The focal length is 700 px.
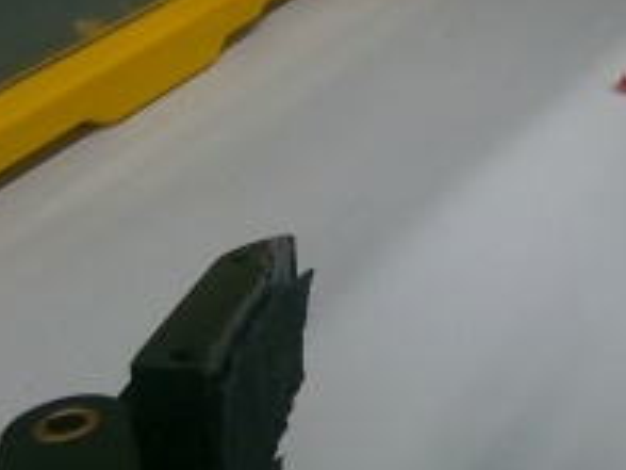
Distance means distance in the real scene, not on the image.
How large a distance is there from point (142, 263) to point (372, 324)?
0.078 meters

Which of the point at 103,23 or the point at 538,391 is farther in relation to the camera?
the point at 103,23

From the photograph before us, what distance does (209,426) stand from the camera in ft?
0.239

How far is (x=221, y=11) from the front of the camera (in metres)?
0.284

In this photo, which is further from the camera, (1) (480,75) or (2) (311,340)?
(1) (480,75)

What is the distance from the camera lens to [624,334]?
19.8cm

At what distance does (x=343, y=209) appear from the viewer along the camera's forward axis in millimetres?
241

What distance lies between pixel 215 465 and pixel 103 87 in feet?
0.706

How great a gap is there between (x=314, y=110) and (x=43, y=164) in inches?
3.88

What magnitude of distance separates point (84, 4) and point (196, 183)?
73 millimetres

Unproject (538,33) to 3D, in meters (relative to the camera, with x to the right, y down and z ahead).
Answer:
(0.097, -0.088, 0.290)

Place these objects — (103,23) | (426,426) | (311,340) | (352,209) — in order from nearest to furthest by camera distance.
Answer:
(426,426), (311,340), (352,209), (103,23)

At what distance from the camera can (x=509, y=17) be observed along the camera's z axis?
0.298 metres

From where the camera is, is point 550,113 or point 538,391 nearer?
point 538,391

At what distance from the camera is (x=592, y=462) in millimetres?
177

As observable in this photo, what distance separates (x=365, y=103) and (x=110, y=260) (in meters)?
0.109

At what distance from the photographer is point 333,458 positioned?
0.616 feet

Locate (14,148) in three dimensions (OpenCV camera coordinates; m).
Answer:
(-0.098, -0.029, 0.254)

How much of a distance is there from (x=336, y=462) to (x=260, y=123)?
13.5 cm

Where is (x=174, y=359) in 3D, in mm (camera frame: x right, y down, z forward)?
(-14, 13, 76)

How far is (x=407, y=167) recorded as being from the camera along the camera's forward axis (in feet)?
0.820

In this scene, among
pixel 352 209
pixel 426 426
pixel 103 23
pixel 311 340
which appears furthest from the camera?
pixel 103 23

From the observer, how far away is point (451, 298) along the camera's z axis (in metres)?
0.214
